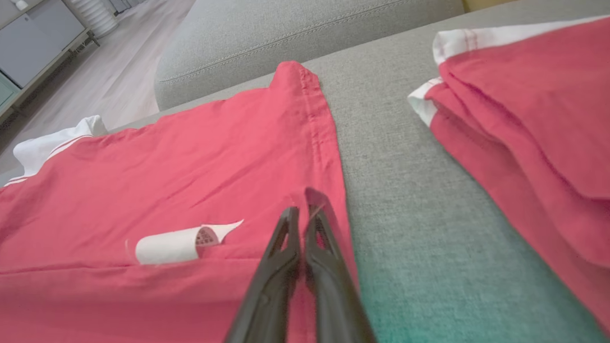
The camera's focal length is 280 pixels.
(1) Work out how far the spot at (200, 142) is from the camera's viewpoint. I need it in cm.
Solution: Approx. 22.4 cm
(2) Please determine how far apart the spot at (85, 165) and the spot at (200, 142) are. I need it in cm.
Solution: Approx. 13.5 cm
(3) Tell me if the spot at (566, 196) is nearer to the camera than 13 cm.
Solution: Yes
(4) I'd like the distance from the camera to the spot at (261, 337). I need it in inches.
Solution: Approx. 2.2 in
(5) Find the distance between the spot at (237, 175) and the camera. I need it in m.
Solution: Approx. 0.176 m
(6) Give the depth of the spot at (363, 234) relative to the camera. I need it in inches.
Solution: Approx. 5.2 in
